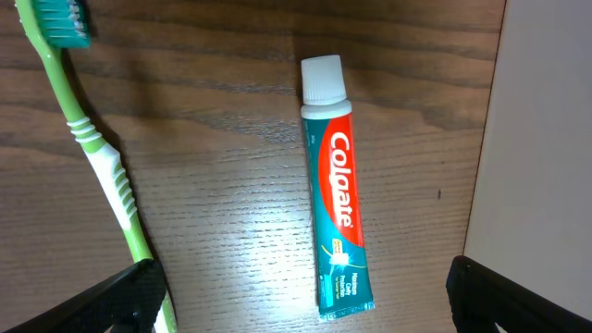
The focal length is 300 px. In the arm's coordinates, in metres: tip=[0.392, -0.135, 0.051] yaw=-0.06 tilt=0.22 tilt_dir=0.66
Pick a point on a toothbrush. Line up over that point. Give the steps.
Toothbrush: at (52, 19)
Spot straight below the gripper: (276, 197)
Error right in the image ≈ -0.080 m
Error up in the image ≈ 0.078 m
Image right, in the arm's axes = (cos(yaw), sin(yaw)) = (cos(-0.06), sin(-0.06)) = (0.998, -0.060)
Image up, in the arm's axes = (-sin(yaw), cos(yaw)) = (0.060, 0.998)
Move = error right × image right + error up × image up = -0.080 × (0.998, -0.060) + 0.078 × (0.060, 0.998) = (-0.075, 0.083) m
Target = tip + move = (0.392, -0.135) + (-0.075, 0.083) = (0.317, -0.052) m
Distance to move = √((-0.075)² + 0.083²) = 0.112 m
Lined up already (within 0.02 m)? 0.112 ≥ 0.02, so no
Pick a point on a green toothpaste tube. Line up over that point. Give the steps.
Green toothpaste tube: at (346, 299)
Spot straight below the gripper: (276, 197)
Error right in the image ≈ 0.039 m
Error up in the image ≈ -0.062 m
Image right, in the arm's axes = (cos(yaw), sin(yaw)) = (cos(-0.06), sin(-0.06)) = (0.998, -0.060)
Image up, in the arm's axes = (-sin(yaw), cos(yaw)) = (0.060, 0.998)
Move = error right × image right + error up × image up = 0.039 × (0.998, -0.060) + (-0.062) × (0.060, 0.998) = (0.035, -0.064) m
Target = tip + move = (0.392, -0.135) + (0.035, -0.064) = (0.427, -0.199) m
Distance to move = √(0.035² + (-0.064)²) = 0.073 m
Lined up already (within 0.02 m)? 0.073 ≥ 0.02, so no
